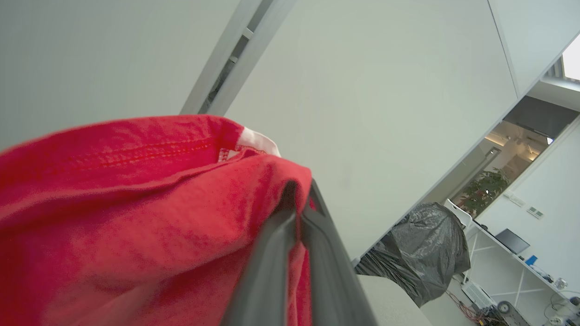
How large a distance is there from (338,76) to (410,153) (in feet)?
1.524

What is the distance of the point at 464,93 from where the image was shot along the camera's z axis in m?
0.772

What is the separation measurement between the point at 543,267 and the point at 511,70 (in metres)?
2.753

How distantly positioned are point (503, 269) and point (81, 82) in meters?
3.787

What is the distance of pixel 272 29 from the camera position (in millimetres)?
472

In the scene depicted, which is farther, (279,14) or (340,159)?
(340,159)

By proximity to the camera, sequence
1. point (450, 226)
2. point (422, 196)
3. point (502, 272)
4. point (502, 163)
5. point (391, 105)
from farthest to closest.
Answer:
1. point (502, 163)
2. point (502, 272)
3. point (450, 226)
4. point (422, 196)
5. point (391, 105)

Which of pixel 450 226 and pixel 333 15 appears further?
pixel 450 226

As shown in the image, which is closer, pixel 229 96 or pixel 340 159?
pixel 229 96

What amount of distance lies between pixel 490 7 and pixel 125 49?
91.6 centimetres

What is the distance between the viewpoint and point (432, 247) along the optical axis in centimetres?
113.3

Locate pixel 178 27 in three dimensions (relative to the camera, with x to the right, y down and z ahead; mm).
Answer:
(-208, -255, 419)

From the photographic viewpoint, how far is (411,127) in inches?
30.46

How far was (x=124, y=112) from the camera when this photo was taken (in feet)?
1.526

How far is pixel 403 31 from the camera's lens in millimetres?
568

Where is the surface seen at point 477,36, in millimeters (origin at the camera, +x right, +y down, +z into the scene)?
(554, -375, 651)

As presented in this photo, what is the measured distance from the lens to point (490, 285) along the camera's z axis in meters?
2.545

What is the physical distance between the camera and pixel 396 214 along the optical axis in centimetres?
107.6

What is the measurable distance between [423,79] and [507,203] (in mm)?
3399

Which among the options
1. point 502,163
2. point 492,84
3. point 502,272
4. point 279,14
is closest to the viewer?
point 279,14

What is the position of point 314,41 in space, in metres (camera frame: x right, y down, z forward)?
(0.057, -0.276, 0.513)

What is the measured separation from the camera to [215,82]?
0.499m

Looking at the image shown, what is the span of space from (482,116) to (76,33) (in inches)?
48.61
